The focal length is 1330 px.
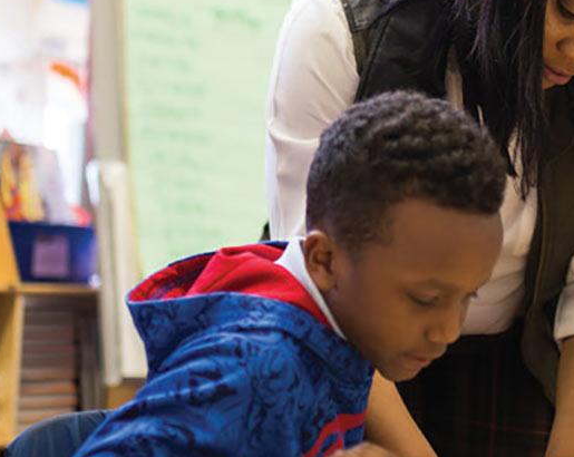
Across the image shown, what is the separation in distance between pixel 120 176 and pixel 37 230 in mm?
248

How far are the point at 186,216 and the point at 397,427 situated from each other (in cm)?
175

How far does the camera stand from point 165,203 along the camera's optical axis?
3067mm

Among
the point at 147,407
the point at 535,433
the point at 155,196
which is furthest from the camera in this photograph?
the point at 155,196

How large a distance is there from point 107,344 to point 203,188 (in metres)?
0.47

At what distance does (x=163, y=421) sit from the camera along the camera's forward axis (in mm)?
1050

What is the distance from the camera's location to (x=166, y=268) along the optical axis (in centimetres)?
126

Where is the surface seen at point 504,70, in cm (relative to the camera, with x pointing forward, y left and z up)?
(148, -24, 17)

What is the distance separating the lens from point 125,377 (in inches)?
114

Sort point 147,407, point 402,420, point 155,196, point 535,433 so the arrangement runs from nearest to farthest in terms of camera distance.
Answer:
point 147,407, point 402,420, point 535,433, point 155,196

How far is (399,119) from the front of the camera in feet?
3.90

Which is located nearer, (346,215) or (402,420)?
(346,215)

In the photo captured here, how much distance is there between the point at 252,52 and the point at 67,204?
0.61m

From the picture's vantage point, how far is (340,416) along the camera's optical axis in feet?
3.95

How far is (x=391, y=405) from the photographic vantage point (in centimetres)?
141

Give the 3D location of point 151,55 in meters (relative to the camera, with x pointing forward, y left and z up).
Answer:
(3.09, 0.32, 0.40)

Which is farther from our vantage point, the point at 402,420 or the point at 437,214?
the point at 402,420

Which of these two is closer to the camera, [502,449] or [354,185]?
[354,185]

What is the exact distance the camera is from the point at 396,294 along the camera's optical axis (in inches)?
45.7

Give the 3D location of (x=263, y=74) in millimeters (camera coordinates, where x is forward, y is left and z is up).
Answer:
(3376, 59, 391)

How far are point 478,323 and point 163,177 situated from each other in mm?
1548

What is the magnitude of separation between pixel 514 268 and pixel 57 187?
180 centimetres

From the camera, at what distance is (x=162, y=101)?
3097mm
